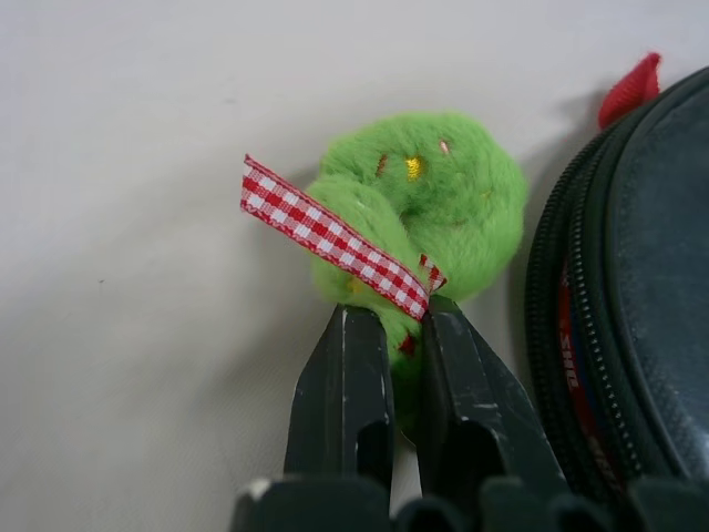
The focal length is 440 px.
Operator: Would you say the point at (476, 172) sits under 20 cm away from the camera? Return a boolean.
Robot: true
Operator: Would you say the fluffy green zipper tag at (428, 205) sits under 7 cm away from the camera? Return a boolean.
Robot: false
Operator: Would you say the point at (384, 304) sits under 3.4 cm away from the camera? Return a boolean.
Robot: false
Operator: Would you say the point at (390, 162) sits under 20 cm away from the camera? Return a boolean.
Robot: true
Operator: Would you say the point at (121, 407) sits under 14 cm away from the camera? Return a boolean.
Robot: true
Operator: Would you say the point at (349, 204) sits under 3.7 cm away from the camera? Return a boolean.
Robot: false
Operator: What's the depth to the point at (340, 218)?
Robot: about 8 cm
